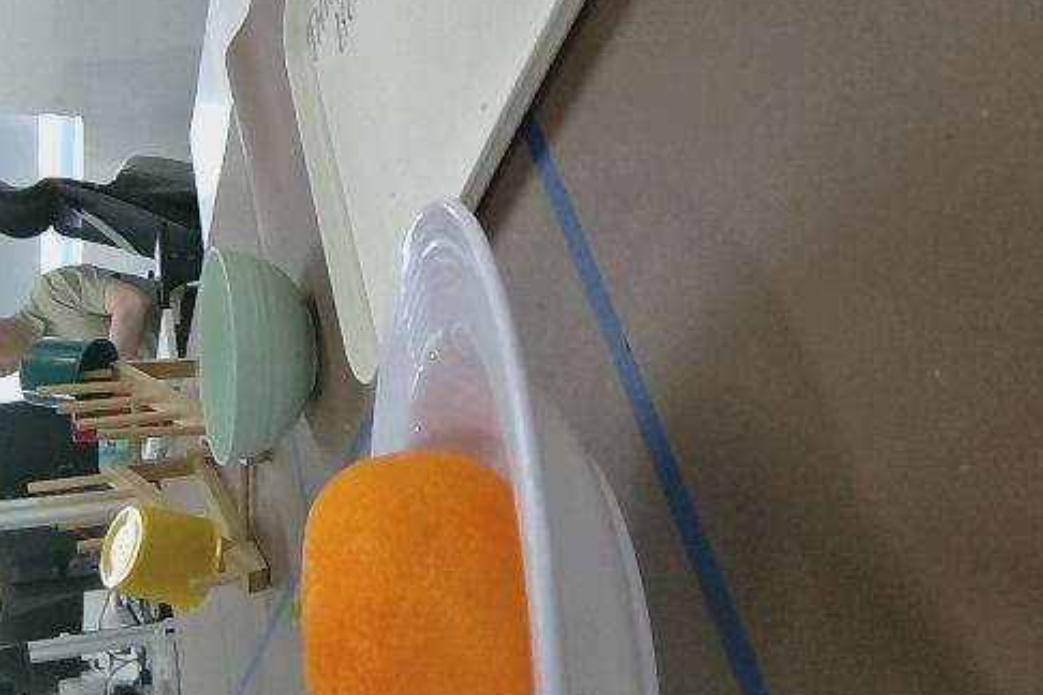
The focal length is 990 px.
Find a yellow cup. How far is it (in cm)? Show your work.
Pixel: (157, 548)
Edges: (106, 542), (217, 569)
Span in the image = √((217 - 106)² + (569 - 542)²) = 114 px
Actual span ≈ 8.9 cm
Distance = focal length · actual span / span in the image = 990 · 8.9 / 114 = 77.3 cm
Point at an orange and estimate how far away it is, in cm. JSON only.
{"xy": [410, 593], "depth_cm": 19.0}
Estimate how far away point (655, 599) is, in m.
0.277
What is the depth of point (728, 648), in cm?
24.8
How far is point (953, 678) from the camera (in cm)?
18.6
